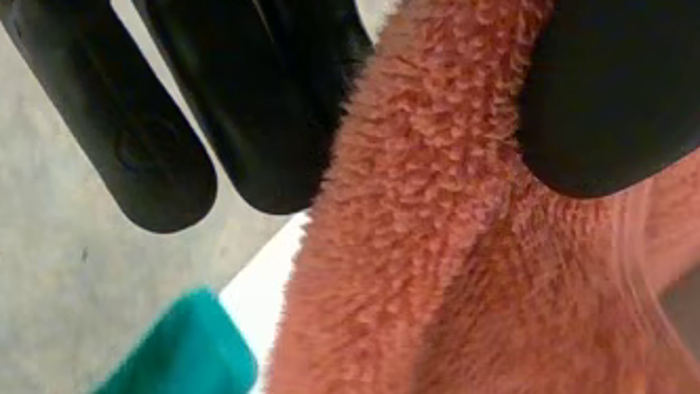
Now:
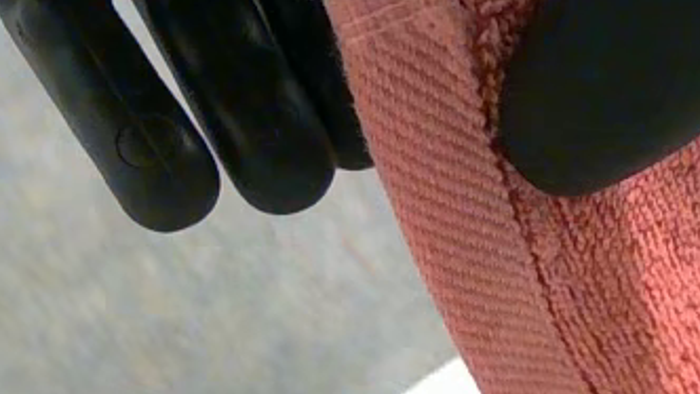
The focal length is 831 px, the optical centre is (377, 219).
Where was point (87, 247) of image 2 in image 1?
out of view
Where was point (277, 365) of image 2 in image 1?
[80, 274]
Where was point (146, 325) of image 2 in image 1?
out of view
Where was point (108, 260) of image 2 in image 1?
out of view
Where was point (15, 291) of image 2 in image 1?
out of view
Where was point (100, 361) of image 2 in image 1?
out of view
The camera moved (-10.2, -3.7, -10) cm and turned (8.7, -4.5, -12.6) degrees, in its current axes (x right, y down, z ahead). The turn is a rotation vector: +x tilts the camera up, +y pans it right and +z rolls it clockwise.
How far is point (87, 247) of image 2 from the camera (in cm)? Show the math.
Match in image 1: out of view, so can't triangulate
Depth by eye ≈ 66.4 cm
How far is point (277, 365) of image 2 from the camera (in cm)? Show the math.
Match in image 1: (80, 274)
Lens distortion: small
Without the rotation = (80, 274) rotated by (-8.7, 4.5, 12.6) degrees = (129, 340)
Disparity in x = 129 - 277 = -148 px
Pixels from centre = 129 - 377 = -248 px
Depth = (focal length · move right - pixels from centre · move ahead) / disparity = (831 · (-10.2) - (-248) · (-10)) / (-148) = (-8476.2 - 2480) / (-148) = -10956.2 / (-148) = 74.0 cm
